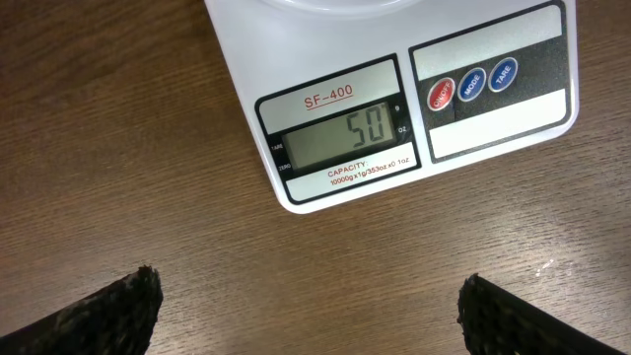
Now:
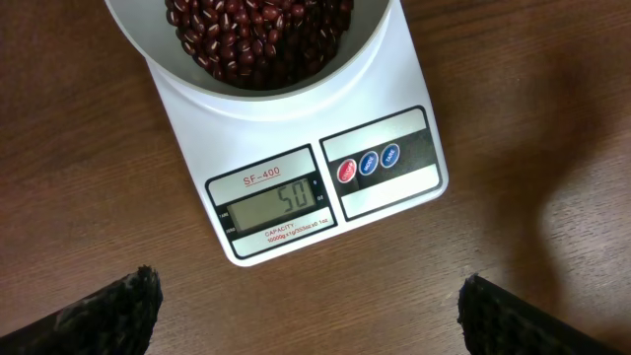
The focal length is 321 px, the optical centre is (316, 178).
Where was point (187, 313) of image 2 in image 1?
[229, 264]
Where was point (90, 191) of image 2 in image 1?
[115, 114]
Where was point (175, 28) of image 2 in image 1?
out of view
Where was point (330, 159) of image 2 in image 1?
[421, 76]
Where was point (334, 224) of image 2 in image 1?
[417, 165]
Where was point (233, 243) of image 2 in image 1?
[287, 183]
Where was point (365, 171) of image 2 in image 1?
[466, 95]
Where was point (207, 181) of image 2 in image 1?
[258, 101]
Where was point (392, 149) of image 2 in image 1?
[508, 65]
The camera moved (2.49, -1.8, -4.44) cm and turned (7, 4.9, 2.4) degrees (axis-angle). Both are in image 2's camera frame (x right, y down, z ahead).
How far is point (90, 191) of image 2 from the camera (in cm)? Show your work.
In image 1: (115, 114)
Lens distortion: small
Without the rotation = (115, 114) rotated by (-7, -4.9, -2.4) degrees = (76, 161)
Shift in y = 161 − 191 = -30 px
Pixels from centre = 161 − 178 = -17 px
Depth = (focal length × move down − pixels from centre × move ahead) ÷ shift = (321 × (-1.8) − (-17) × (-4.44)) ÷ (-30) = (-577.8 − 75.48) ÷ (-30) = -653.28 ÷ (-30) = 21.8 cm
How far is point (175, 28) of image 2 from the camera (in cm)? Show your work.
In image 1: out of view, so can't triangulate
Depth by eye ≈ 16.4 cm
